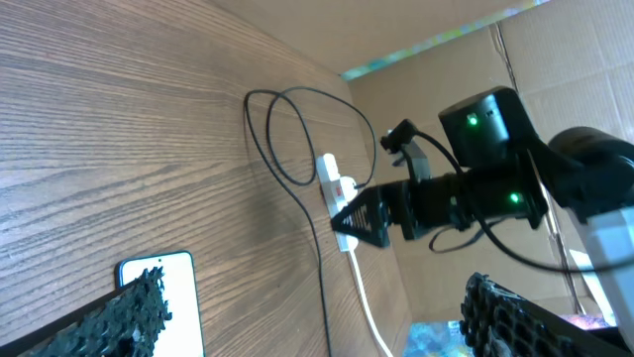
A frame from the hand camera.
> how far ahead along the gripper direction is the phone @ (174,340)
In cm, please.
About 12.6 cm along the axis.
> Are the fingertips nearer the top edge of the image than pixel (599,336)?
Yes.
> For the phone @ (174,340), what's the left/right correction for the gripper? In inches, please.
It comes to 5.1 in left.
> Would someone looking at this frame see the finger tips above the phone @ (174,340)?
Yes.
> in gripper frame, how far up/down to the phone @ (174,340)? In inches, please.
Shift 7.4 in down.
